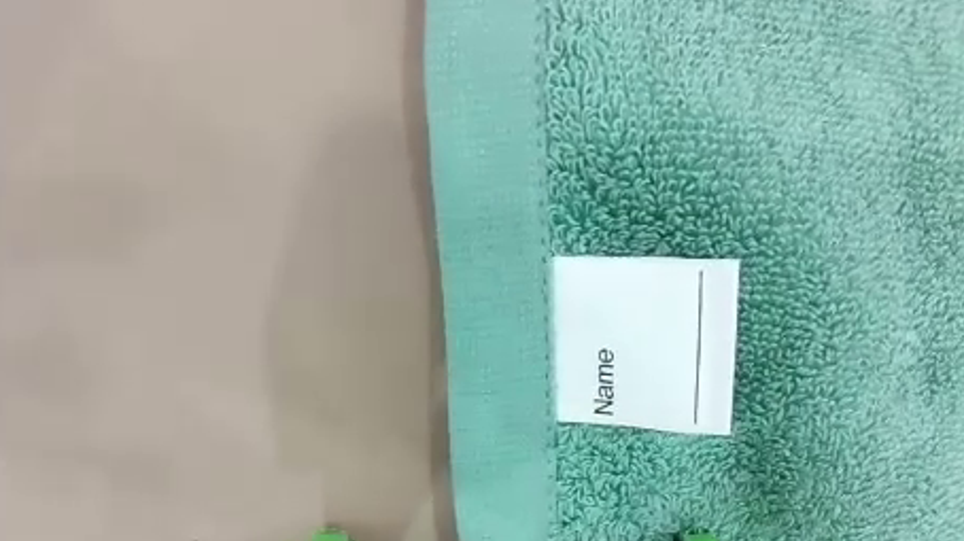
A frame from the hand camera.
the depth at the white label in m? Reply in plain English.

The white label lies at roughly 0.132 meters from the camera.

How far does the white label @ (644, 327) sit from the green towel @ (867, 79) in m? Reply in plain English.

Measured in 3D, the distance from the green towel @ (867, 79) to the white label @ (644, 327) is 0.060 meters.

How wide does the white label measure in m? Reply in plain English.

Edge to edge, the white label spans 0.032 meters.

